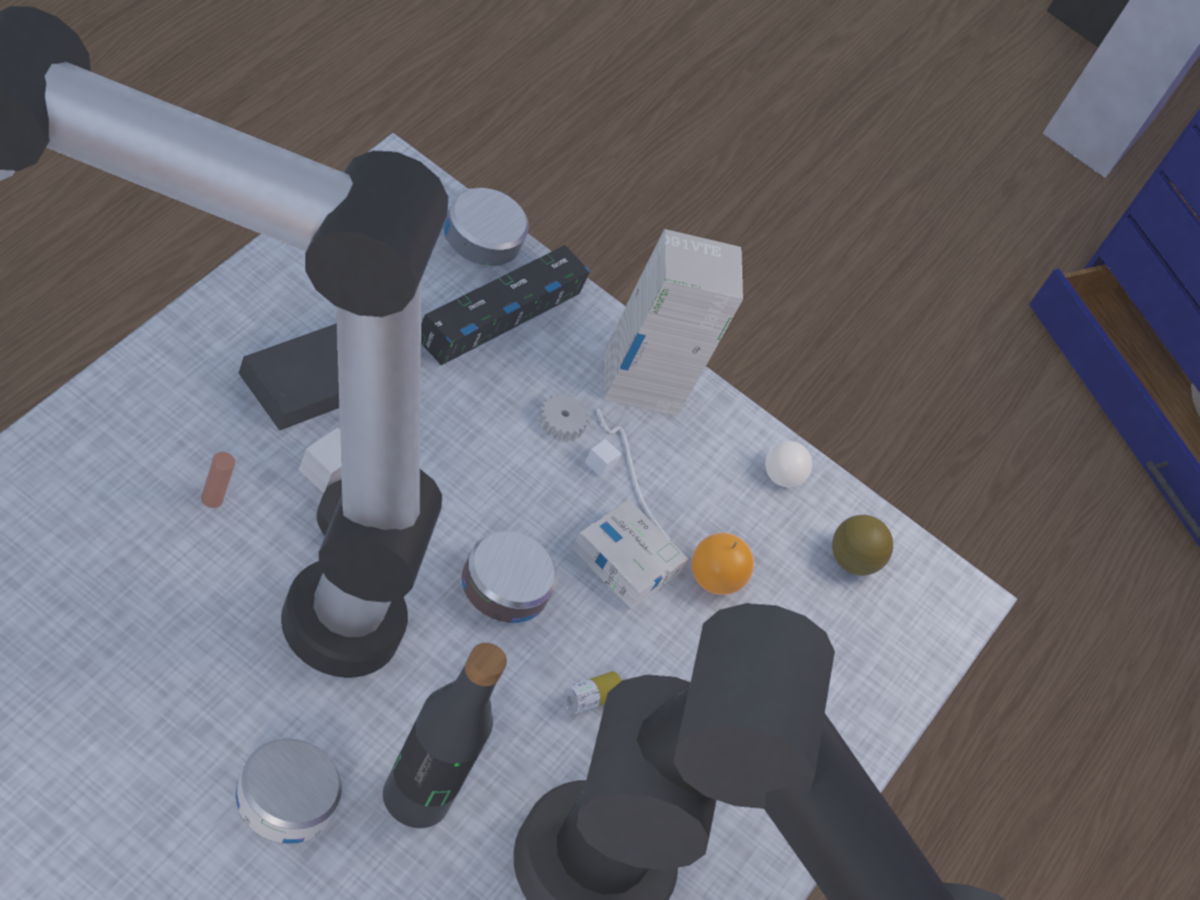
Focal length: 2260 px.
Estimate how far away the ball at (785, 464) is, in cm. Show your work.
Physical span ≈ 4.6 cm
Endpoints: (765, 464), (811, 464)
Apparent span = 811 − 765 = 46 px
Distance = focal length × physical span / apparent span = 2260 × 4.6 / 46 = 226.0 cm
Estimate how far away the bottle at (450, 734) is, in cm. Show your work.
Physical span ≈ 5.8 cm
Endpoints: (417, 717), (480, 751)
Apparent span = √((480 − 417)² + (751 − 717)²) = 72 px
Distance = focal length × physical span / apparent span = 2260 × 5.8 / 72 = 182.1 cm
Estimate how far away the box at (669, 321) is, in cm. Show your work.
Physical span ≈ 10.1 cm
Endpoints: (628, 301), (716, 345)
Apparent span = √((716 − 628)² + (345 − 301)²) = 98 px
Distance = focal length × physical span / apparent span = 2260 × 10.1 / 98 = 232.9 cm
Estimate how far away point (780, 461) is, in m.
2.26
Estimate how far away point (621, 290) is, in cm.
339.3
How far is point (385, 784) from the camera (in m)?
1.94
